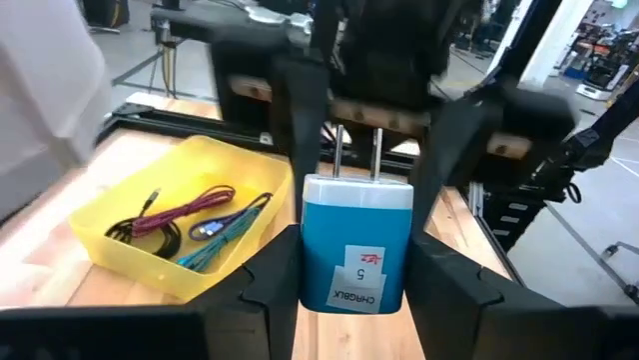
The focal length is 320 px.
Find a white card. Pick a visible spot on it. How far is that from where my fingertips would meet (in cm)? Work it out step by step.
Where the fingertips would meet: pixel (352, 239), depth ≈ 11.0 cm
White card: pixel (355, 299), depth ≈ 9.1 cm
Ahead = object depth - fingertip depth = 9.1 - 11.0 = -1.9 cm
Right of the fingertips ≈ -0.1 cm
Down from the fingertips ≈ 1.4 cm
Straight-line distance = √(ahead² + right² + down²) = √((-1.9)² + (-0.1)² + 1.4²) = 2.4 cm
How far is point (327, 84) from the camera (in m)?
0.156
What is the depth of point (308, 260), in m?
0.092
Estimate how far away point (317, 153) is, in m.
0.145
